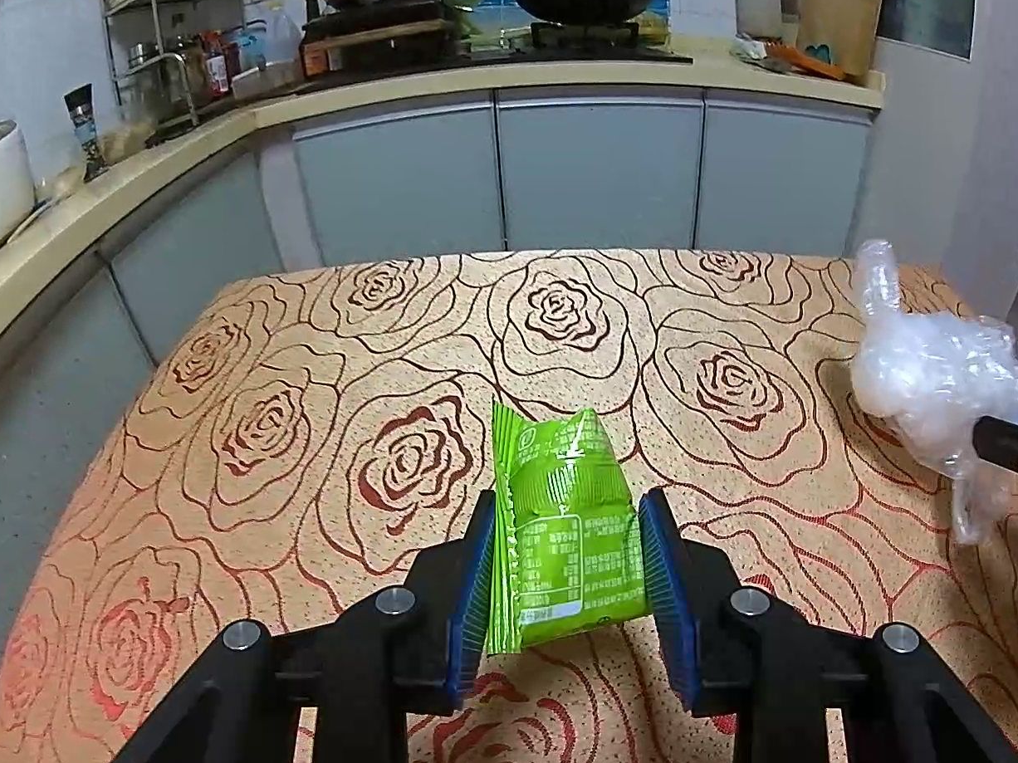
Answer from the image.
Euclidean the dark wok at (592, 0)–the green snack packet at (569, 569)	101.4 centimeters
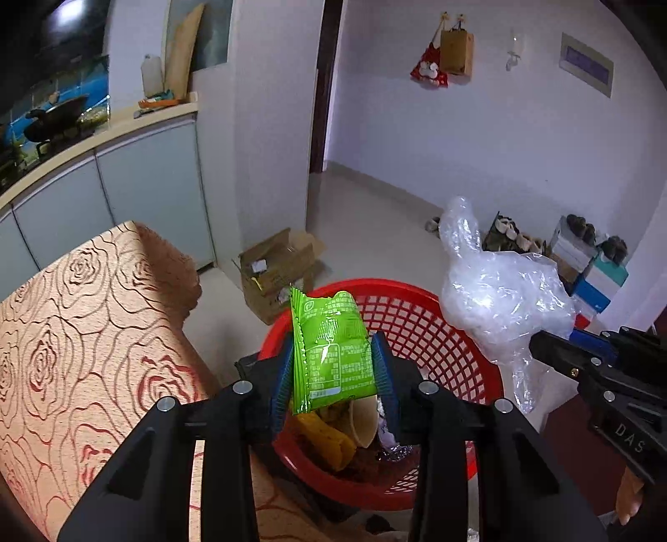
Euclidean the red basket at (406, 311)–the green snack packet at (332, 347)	17.7 centimeters
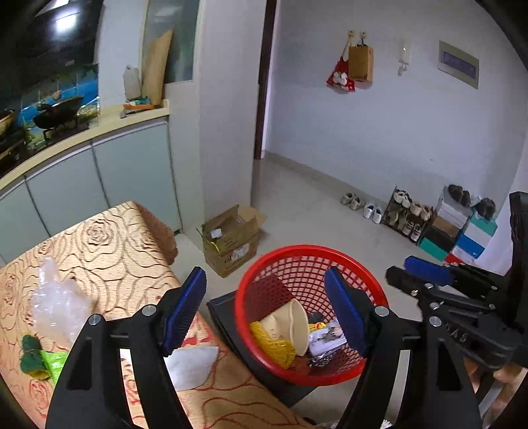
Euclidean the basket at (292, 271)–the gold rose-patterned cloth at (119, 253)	27.3 centimeters
